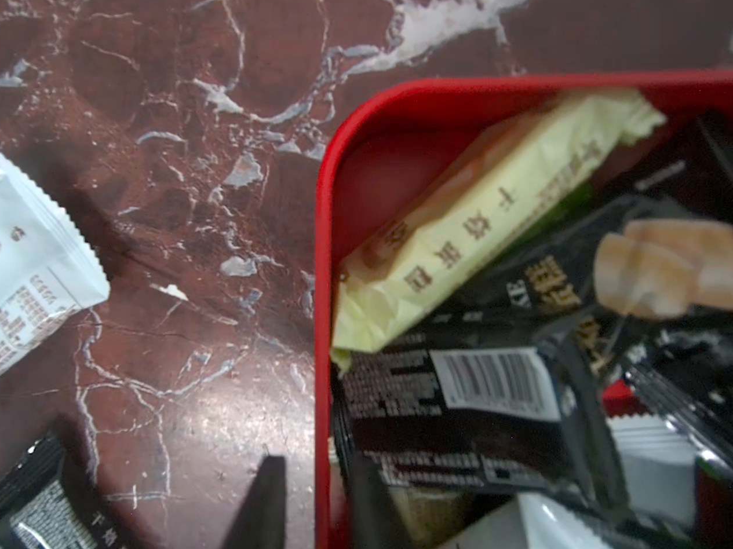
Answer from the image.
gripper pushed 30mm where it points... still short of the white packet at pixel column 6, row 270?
yes
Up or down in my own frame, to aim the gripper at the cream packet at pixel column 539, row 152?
up
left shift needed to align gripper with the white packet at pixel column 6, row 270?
yes
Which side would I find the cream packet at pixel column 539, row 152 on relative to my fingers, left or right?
right
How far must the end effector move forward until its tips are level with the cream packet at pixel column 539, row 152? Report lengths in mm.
17mm
